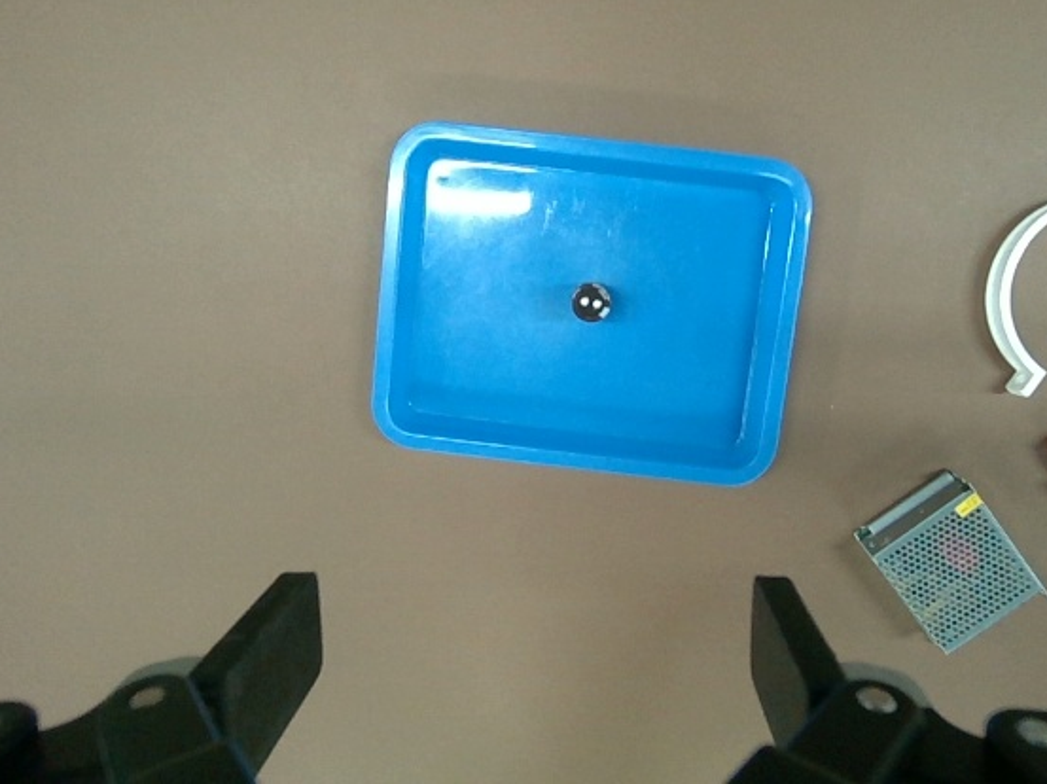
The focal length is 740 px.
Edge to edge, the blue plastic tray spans 33.0 centimeters.
